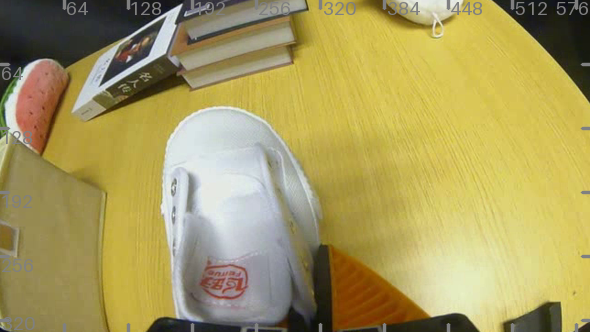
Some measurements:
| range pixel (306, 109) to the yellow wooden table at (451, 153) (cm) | 18 |
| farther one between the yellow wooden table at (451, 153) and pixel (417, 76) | pixel (417, 76) |
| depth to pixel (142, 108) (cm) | 44 |
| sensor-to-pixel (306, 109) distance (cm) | 36 |
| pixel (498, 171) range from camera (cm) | 25 |
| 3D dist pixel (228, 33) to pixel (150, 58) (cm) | 14 |
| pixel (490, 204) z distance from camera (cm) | 24 |
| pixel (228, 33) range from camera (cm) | 34 |
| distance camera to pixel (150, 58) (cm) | 38 |
